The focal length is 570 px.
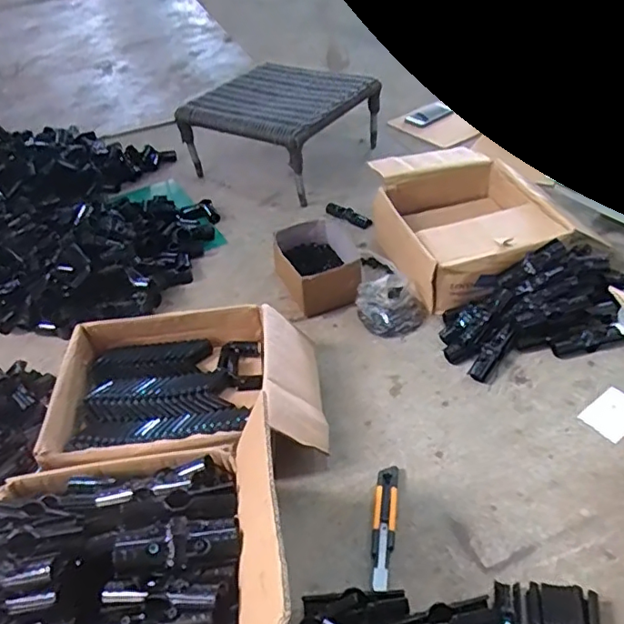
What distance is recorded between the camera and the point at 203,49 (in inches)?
102.19

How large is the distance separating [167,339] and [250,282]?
31.4 cm

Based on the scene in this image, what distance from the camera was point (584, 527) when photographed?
0.778 m

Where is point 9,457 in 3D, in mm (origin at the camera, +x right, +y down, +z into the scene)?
(-457, 219, 857)

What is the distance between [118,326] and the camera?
1.004 meters

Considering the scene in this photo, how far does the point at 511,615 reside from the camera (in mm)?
692

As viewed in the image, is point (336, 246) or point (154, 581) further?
point (336, 246)

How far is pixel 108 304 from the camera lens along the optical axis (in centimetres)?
116.9

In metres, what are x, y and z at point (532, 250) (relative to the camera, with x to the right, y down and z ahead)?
(0.403, -0.112, 1.037)

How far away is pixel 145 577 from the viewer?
0.612 m

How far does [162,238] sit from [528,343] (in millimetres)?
843

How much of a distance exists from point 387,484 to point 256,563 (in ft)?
1.030

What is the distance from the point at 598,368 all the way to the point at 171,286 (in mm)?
857

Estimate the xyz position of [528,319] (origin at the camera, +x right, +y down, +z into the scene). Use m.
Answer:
(0.389, 0.014, 1.018)

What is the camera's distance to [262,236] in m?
1.400

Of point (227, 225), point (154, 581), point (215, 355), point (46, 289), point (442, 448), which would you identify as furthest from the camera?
point (227, 225)

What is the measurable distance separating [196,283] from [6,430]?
0.498 m

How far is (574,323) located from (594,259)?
136 mm

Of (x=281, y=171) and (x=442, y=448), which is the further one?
(x=281, y=171)

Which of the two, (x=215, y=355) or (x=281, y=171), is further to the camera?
(x=281, y=171)

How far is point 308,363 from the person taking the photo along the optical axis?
98.2cm

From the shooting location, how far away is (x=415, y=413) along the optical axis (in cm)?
95.1

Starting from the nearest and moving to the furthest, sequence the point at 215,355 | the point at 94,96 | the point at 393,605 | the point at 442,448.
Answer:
the point at 393,605 < the point at 442,448 < the point at 215,355 < the point at 94,96
